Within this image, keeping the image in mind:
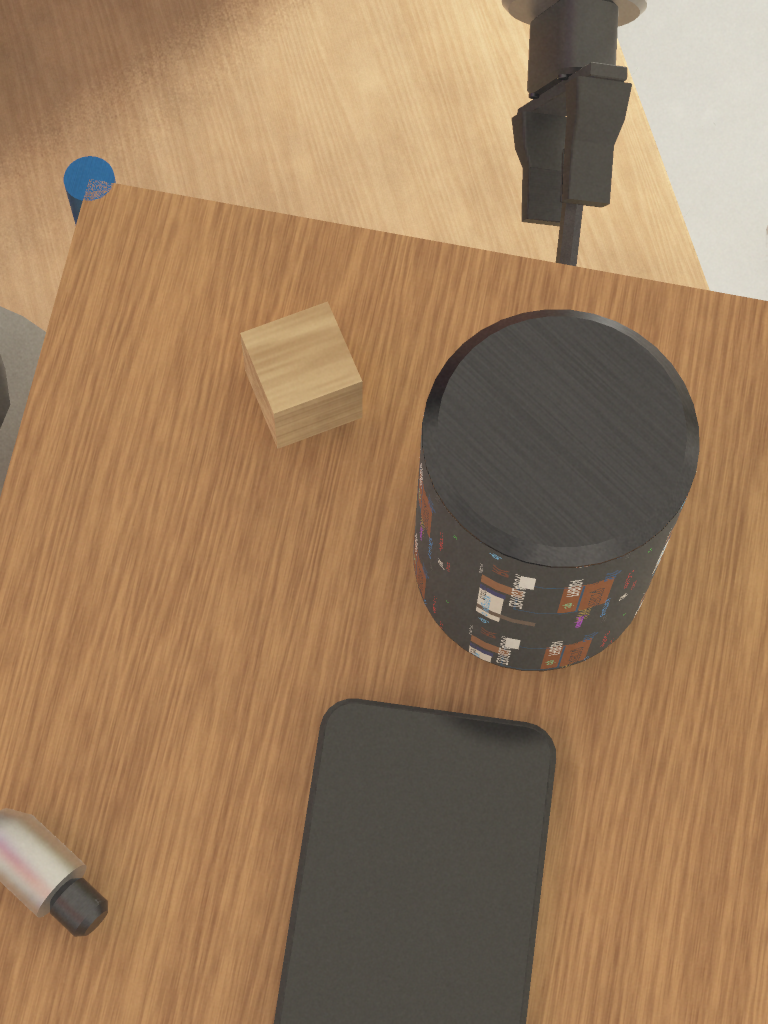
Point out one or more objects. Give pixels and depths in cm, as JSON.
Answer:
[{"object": "block", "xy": [302, 374], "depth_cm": 63.5}, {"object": "can", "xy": [549, 486], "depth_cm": 53.7}]

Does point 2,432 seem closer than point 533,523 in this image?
No

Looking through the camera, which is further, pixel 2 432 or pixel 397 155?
pixel 397 155

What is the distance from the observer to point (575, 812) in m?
0.62

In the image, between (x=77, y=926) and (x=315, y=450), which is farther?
(x=315, y=450)

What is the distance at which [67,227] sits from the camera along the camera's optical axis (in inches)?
46.31

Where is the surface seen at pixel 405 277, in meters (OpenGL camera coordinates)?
(0.007, 0.078, -0.679)

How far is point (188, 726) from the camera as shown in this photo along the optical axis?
24.68 inches

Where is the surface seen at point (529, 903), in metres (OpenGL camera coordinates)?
(0.043, -0.115, -0.601)

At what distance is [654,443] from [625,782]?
0.422 feet

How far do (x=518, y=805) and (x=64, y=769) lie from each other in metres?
0.14

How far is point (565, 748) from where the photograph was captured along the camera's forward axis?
0.62 m

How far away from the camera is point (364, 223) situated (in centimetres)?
117.9

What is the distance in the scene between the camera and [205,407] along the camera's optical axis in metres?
0.66

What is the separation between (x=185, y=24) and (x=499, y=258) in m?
0.60

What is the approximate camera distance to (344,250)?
68.2 centimetres

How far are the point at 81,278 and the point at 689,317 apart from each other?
0.20 meters

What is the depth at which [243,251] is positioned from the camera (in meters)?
0.68
